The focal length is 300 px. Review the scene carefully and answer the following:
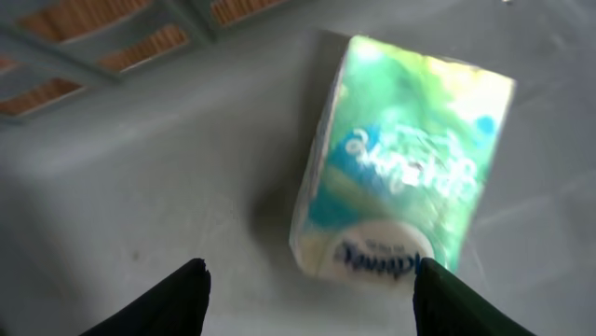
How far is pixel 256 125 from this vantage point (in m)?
0.118

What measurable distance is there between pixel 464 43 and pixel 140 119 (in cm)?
12.7

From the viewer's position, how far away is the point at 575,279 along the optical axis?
12.6cm

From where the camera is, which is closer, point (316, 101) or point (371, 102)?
point (371, 102)

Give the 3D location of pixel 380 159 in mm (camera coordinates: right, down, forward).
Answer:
(24, -3, 88)

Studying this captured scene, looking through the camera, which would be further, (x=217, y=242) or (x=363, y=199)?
(x=217, y=242)

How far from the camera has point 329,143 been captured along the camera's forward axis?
89mm

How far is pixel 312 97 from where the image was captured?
11.7 centimetres

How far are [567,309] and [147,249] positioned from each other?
0.179 m

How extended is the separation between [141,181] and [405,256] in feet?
0.334

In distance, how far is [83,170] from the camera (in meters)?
0.119

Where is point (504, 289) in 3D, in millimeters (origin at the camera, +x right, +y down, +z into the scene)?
(87, 51, 127)

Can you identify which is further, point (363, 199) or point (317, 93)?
point (317, 93)

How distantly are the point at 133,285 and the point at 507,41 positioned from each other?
0.587ft

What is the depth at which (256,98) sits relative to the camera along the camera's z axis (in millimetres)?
116

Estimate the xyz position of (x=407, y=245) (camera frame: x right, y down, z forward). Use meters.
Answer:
(0.032, 0.023, 0.090)

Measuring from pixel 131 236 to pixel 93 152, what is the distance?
36mm

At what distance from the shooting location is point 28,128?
0.108 m

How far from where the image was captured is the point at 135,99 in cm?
11.0

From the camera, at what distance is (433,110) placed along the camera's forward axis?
0.287 feet
